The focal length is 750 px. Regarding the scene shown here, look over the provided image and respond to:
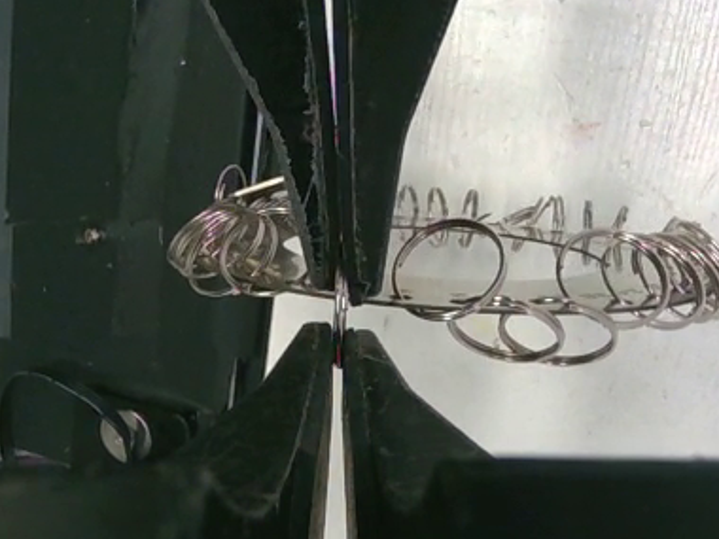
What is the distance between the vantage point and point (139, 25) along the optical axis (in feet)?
1.151

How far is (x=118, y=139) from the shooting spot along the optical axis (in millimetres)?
366

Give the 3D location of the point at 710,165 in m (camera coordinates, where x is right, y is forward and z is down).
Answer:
(0.139, 0.294, -0.041)

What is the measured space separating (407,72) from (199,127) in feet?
0.893

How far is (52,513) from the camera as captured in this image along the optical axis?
0.032 metres

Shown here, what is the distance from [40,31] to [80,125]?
0.051m

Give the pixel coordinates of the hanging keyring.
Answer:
(545, 282)

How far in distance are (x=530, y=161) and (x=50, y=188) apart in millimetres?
243

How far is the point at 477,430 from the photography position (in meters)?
0.343

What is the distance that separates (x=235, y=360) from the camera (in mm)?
373

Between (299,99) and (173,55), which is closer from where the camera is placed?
(299,99)

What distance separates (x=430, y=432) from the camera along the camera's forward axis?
9.1cm

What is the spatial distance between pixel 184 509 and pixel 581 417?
31.1 cm

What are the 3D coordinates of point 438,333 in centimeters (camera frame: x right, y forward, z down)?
(3.6, 34.0, 2.9)

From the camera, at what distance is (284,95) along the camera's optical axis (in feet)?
0.324

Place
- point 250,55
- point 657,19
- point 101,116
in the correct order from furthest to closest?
point 101,116 → point 657,19 → point 250,55

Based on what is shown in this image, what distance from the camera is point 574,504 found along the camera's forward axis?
0.108 ft

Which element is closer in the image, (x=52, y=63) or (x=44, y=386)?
(x=52, y=63)
